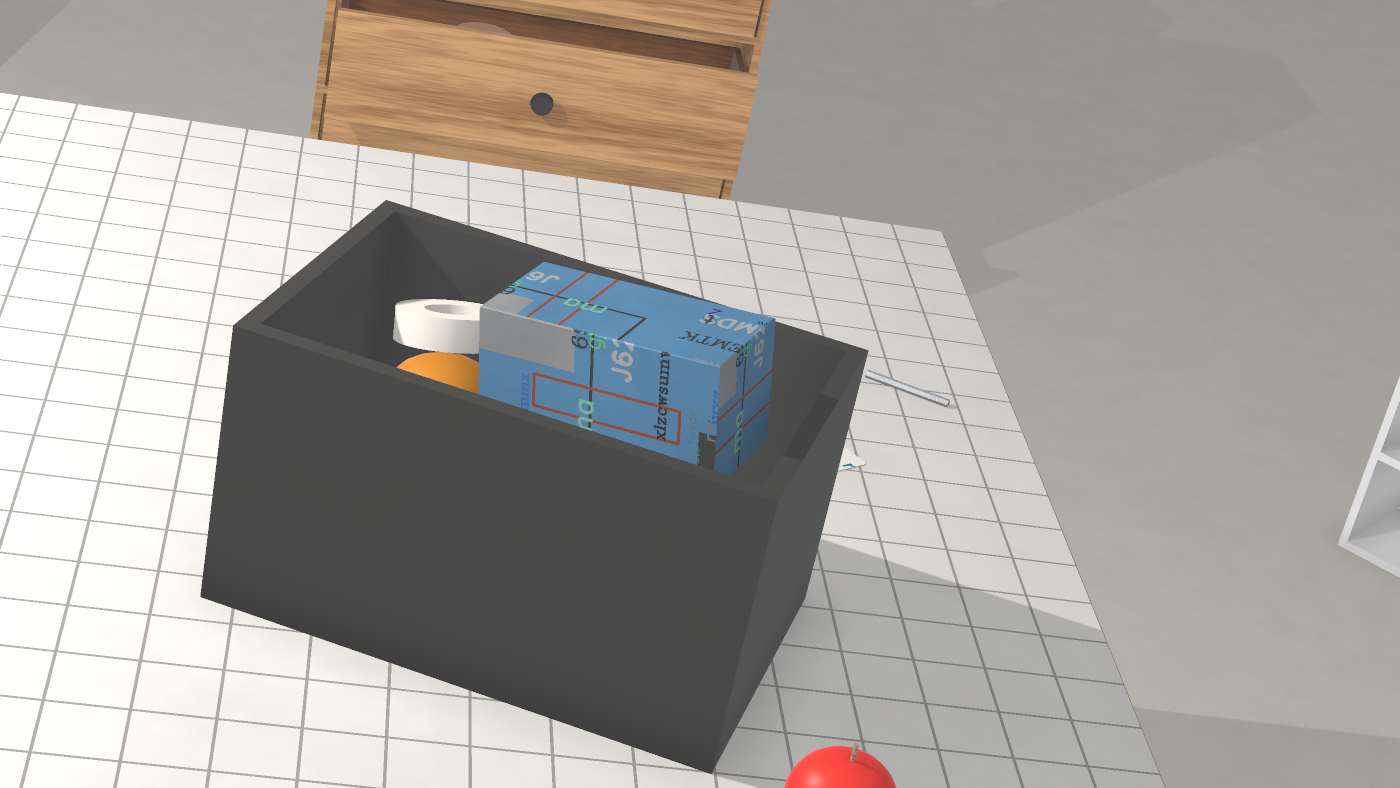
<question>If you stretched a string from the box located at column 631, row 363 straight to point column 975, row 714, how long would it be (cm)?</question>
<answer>30 centimeters.</answer>
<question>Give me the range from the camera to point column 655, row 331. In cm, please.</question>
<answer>129 centimeters.</answer>
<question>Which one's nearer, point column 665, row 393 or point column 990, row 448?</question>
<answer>Point column 665, row 393.</answer>
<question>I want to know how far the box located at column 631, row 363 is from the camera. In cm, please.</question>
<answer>128 centimeters.</answer>
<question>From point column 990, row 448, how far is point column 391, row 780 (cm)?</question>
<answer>60 centimeters.</answer>
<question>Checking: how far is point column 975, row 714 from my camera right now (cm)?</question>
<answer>141 centimeters.</answer>
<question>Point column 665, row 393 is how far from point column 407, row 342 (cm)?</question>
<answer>18 centimeters.</answer>
